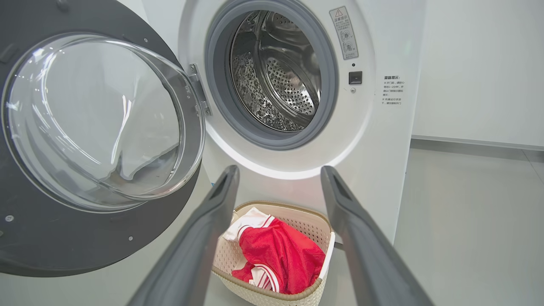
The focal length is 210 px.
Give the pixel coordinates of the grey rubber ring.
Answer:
(214,85)

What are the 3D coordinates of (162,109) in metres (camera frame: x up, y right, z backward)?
(0.077, -0.192, -0.378)

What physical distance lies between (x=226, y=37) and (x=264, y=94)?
1.180 ft

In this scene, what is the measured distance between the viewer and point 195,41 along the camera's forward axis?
47.7cm

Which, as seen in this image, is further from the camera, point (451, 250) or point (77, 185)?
point (451, 250)

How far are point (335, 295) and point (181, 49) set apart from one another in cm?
68.7

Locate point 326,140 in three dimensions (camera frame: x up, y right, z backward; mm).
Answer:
(23, 124, -451)

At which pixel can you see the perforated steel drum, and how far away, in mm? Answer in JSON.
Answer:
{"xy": [280, 85], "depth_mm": 813}

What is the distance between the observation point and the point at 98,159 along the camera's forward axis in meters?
0.296

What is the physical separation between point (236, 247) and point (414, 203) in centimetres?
59.2

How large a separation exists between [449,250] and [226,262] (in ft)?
1.910

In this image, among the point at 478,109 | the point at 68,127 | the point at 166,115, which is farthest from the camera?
the point at 478,109

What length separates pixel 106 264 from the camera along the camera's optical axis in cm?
32.0

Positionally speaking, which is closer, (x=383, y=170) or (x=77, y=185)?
(x=77, y=185)

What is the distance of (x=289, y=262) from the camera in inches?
18.26

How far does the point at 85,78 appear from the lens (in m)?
0.284

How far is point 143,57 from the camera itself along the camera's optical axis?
0.349 m

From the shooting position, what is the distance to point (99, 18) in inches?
12.23

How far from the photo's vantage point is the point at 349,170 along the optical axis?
43.4 cm
